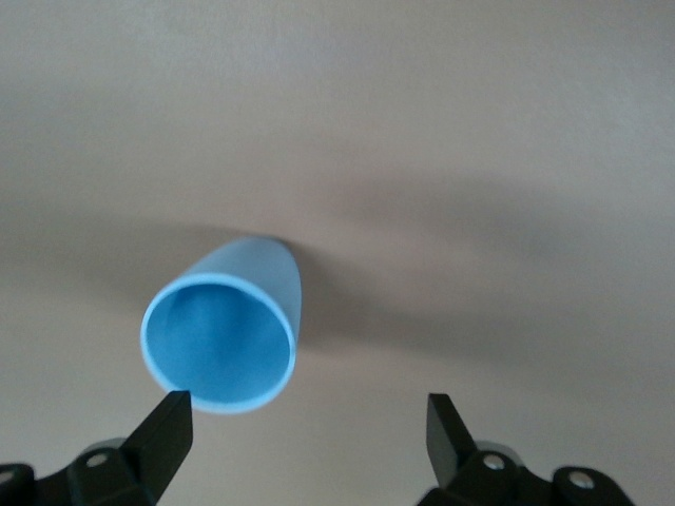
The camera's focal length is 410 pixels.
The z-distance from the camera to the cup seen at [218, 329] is 10.5 inches.
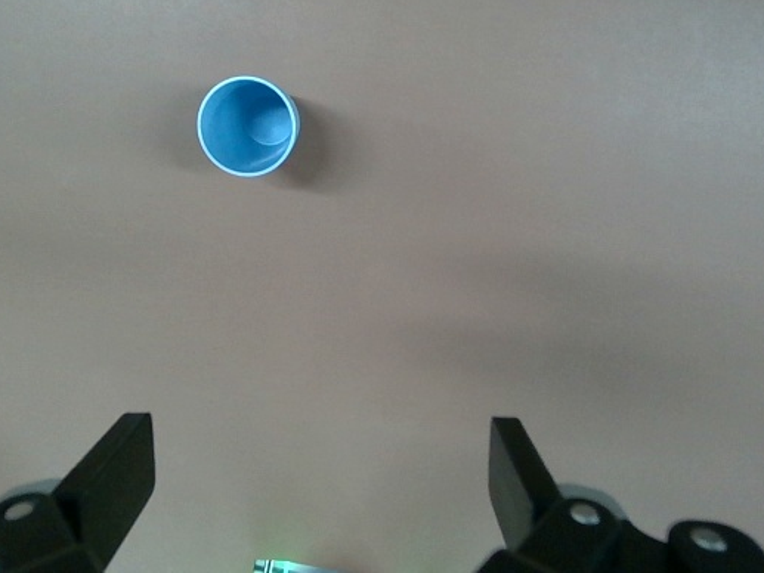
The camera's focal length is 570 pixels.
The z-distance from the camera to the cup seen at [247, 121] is 21.4 inches.
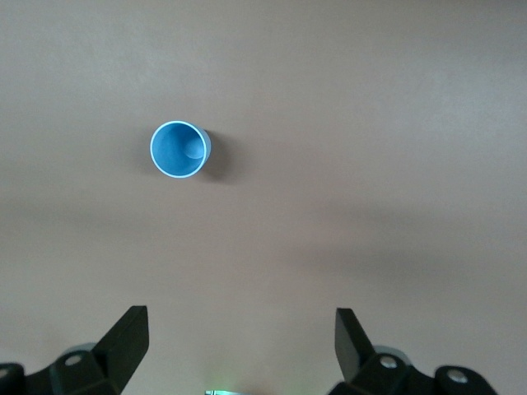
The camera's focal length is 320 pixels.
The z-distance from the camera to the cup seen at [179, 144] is 20.7 inches.
